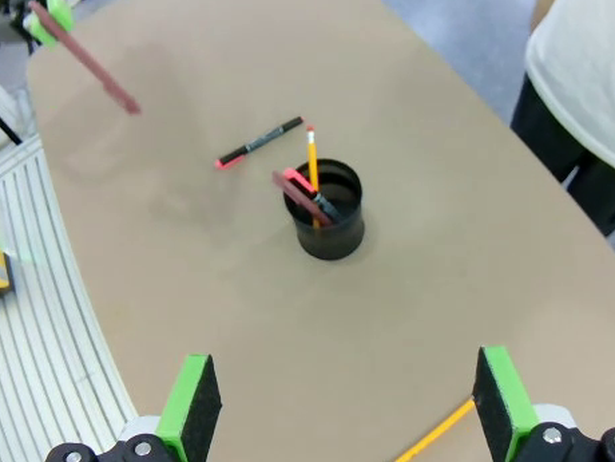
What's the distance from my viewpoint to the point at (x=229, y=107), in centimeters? Approximately 68.8 cm.
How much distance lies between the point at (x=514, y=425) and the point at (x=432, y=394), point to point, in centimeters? Approximately 43.9 cm.
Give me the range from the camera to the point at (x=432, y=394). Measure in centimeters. Approximately 50.1 cm.
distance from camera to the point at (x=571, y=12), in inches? Approximately 22.1 in.
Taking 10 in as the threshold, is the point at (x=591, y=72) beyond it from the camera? Yes.
